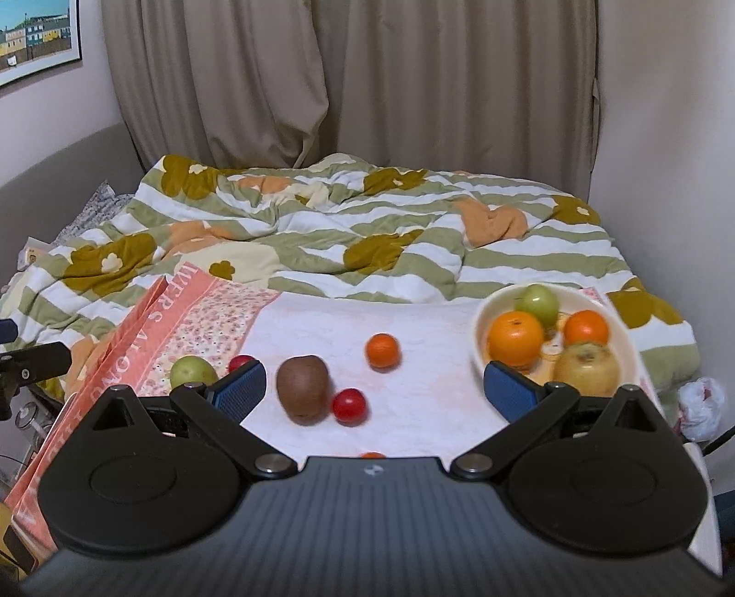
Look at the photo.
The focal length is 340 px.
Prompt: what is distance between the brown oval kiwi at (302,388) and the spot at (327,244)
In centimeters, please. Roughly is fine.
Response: Around 61 centimeters.

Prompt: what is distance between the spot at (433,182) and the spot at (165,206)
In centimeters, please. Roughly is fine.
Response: Around 94 centimeters.

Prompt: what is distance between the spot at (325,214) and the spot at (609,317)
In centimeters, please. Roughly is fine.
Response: Around 85 centimeters.

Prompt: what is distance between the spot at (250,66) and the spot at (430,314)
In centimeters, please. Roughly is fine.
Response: Around 129 centimeters.

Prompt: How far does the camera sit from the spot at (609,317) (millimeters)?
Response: Roughly 339 millimeters.

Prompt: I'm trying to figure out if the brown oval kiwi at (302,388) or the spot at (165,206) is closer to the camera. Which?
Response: The brown oval kiwi at (302,388) is in front.

